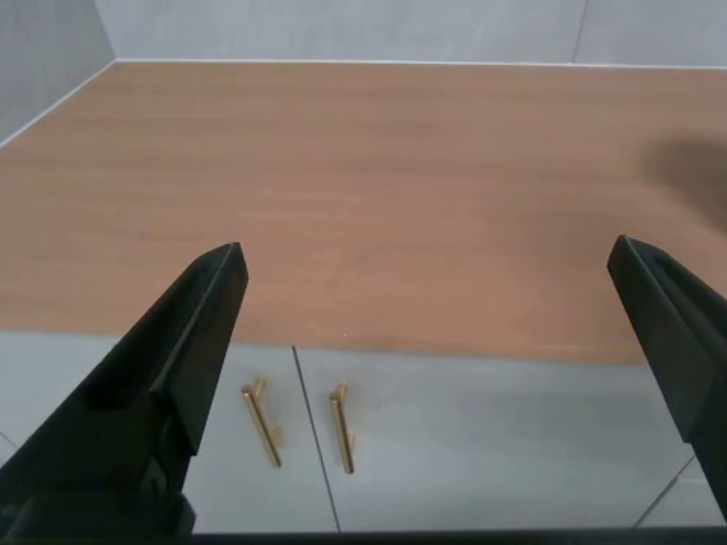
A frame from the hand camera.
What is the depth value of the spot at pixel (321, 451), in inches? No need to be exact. 23
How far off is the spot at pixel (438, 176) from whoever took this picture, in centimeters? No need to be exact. 59
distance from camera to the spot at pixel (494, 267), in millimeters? 464
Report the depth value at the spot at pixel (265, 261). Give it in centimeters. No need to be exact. 48
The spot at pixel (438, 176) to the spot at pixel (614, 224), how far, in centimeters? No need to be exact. 20
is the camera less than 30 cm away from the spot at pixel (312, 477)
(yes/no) no
